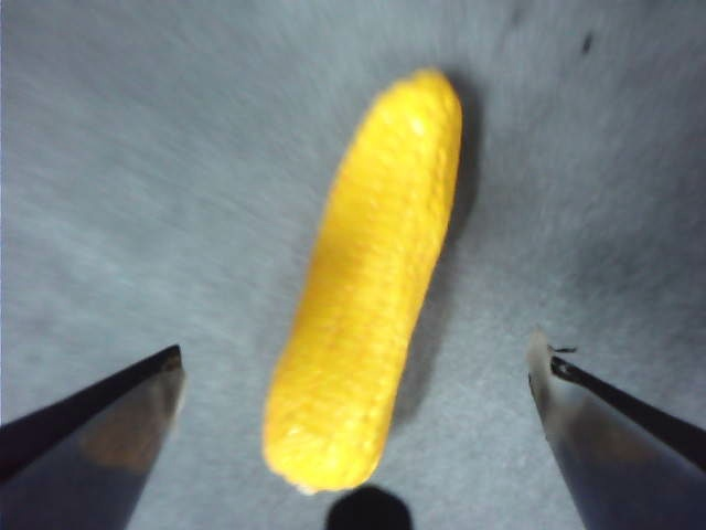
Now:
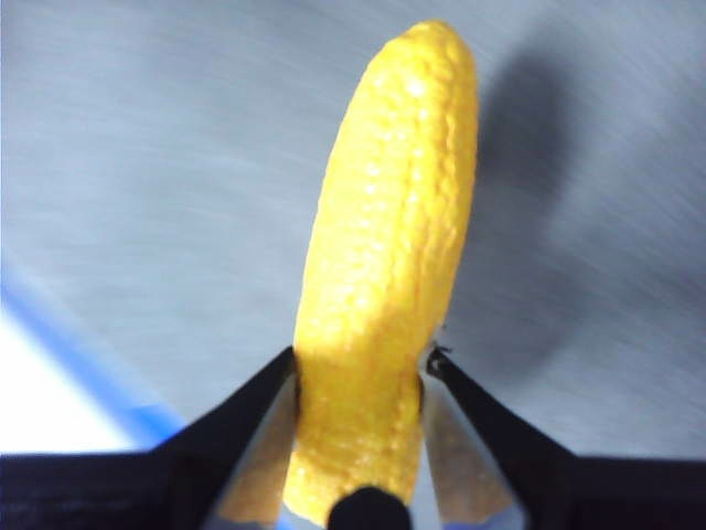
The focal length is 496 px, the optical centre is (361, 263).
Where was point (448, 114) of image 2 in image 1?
moved
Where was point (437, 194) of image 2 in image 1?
moved
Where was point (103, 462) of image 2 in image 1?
on the gripper
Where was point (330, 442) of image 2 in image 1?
moved
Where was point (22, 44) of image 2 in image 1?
out of view
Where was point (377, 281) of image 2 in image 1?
moved
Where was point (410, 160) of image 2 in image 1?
moved
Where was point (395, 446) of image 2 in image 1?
moved
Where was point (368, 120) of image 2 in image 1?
moved
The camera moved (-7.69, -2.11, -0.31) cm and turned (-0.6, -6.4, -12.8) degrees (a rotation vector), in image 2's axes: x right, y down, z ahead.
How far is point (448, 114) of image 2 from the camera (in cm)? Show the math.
Same point in image 1: it moved, so can't triangulate
Depth by eye ≈ 10.9 cm
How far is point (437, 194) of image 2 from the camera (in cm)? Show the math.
Same point in image 1: it moved, so can't triangulate
Depth by eye ≈ 10.8 cm
